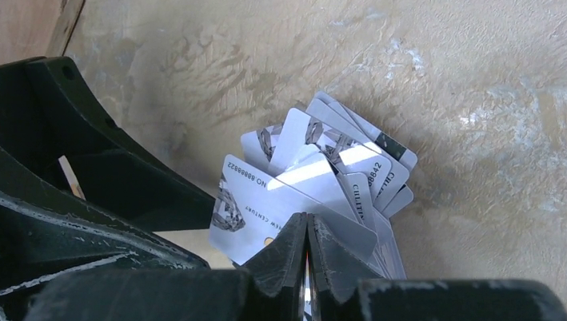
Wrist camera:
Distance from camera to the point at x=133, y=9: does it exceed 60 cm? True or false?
false
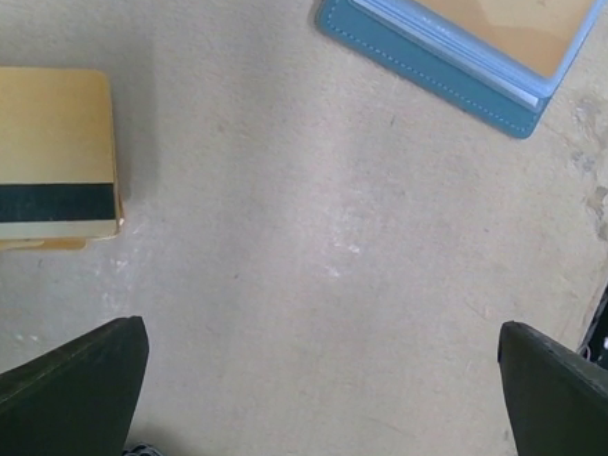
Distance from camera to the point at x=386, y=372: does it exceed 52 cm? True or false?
false
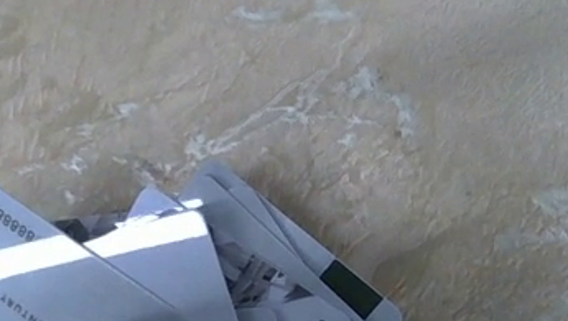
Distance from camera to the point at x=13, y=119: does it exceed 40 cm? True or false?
false
